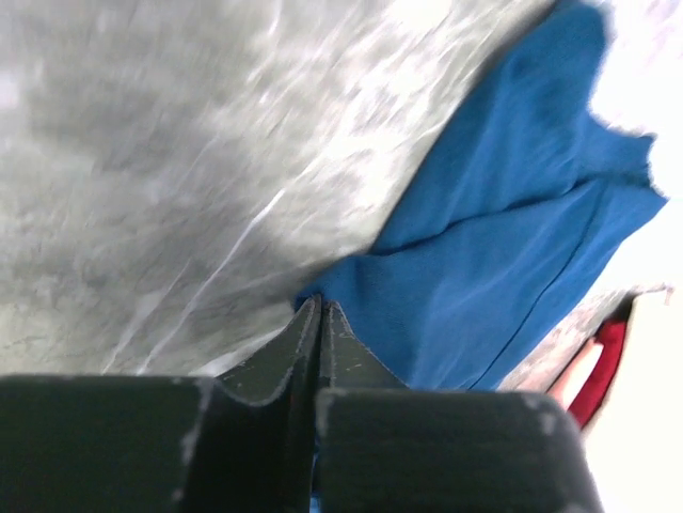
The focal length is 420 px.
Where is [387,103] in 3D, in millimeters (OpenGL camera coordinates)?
(16, 51, -137)

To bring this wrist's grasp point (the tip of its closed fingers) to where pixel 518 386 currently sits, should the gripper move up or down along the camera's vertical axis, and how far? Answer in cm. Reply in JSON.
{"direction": "down", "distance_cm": 11.1}

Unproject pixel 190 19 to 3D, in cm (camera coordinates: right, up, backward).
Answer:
(-3.4, 5.4, -9.3)

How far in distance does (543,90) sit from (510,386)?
1.057ft

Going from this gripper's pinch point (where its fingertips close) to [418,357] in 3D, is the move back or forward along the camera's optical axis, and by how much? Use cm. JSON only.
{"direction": "forward", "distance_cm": 3.1}

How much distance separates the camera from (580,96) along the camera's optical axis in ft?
0.521

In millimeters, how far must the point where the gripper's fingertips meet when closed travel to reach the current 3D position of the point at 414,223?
51

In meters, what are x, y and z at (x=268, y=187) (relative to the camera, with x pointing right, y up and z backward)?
(-0.022, 0.022, -0.129)

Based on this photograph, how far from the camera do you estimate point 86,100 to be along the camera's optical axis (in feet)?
0.297

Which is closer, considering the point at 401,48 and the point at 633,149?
the point at 401,48

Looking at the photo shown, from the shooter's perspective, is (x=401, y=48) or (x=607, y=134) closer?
(x=401, y=48)

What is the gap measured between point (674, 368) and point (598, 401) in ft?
0.307

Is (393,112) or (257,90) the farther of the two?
(393,112)

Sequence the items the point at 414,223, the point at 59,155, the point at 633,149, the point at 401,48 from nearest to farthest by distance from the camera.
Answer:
1. the point at 59,155
2. the point at 401,48
3. the point at 414,223
4. the point at 633,149

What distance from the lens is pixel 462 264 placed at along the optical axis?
0.622 ft

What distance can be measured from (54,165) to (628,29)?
23.6 centimetres

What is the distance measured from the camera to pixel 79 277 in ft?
0.362

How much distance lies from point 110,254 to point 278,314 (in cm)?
6.7

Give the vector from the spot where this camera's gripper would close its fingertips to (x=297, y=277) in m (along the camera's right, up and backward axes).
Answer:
(-0.010, 0.011, -0.008)

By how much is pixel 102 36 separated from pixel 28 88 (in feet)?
0.060

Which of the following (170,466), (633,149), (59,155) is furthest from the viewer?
(633,149)

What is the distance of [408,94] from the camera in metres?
0.140

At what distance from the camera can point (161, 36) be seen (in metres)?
0.092

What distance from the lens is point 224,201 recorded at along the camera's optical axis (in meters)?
0.123

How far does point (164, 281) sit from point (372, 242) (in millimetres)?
81

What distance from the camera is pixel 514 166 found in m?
0.185

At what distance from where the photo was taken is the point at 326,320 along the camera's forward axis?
0.121 m
